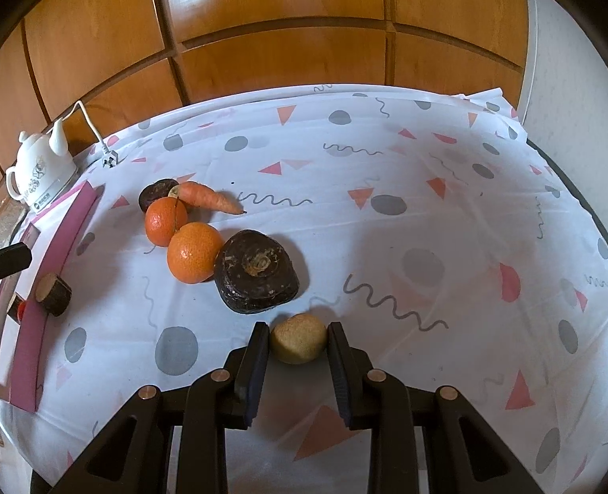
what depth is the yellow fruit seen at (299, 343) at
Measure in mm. About 106 mm from the camera.
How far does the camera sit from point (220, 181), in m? I'd say 0.235 m.
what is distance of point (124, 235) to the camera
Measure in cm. Close to 19.1 cm.
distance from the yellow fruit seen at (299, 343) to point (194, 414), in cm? Approximately 6.0 cm.
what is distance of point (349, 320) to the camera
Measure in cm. Approximately 13.1 cm.
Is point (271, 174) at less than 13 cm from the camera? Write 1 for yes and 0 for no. 0
